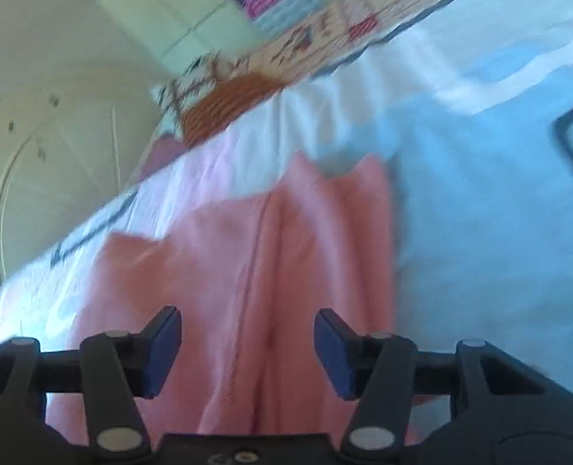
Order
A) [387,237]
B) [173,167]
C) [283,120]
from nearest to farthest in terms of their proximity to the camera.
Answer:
[387,237]
[283,120]
[173,167]

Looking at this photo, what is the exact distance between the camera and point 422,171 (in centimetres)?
25.5

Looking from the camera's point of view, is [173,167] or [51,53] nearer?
[173,167]

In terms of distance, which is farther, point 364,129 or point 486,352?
point 364,129

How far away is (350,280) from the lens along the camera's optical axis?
210 mm

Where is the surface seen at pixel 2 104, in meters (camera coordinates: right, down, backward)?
(-1.062, -0.481, -1.301)

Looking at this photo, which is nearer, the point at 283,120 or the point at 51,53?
the point at 283,120

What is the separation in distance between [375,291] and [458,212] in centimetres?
6.2

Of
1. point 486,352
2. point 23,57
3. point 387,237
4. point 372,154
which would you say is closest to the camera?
point 486,352

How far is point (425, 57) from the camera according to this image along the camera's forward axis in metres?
0.325

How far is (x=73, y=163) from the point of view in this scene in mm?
1516

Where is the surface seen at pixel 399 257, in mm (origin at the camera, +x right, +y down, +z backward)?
(62, 14, -230)

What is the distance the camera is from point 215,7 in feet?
6.991

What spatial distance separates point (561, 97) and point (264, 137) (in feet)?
0.949

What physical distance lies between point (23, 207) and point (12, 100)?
1.524 feet

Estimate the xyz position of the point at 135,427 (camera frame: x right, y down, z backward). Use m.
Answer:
(-0.023, 0.031, -0.059)

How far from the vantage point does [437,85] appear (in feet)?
0.964

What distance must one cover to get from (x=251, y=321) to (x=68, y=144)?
5.323ft

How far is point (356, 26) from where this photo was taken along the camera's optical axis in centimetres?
128.0

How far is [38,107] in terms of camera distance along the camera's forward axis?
1.446 meters

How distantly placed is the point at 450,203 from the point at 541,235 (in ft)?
0.197

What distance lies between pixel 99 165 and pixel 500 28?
1.650 m

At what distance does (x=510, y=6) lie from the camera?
0.936 feet
